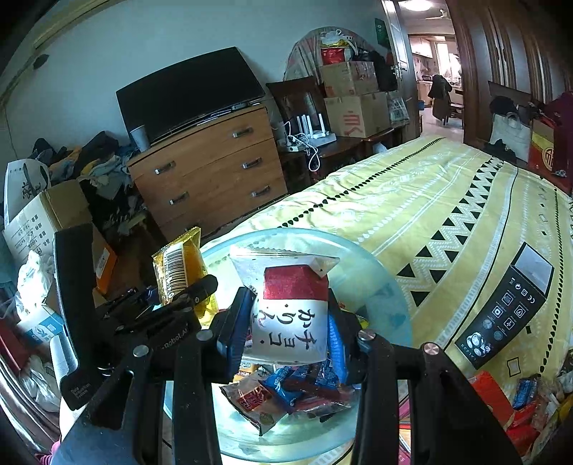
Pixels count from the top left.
### Along the viewing direction, how far away is the point at (145,88)? Roughly is fine. Write numbers in words.
eight hundred sixty-three millimetres

### I'd like the distance from the camera to the point at (122,239). Roughly is fine. Write numbers in words.
eight hundred eighty-six millimetres

### Tell me the distance from the viewpoint to the point at (370,357). Roughly is fine. Write numbers in words.
sixty-three millimetres

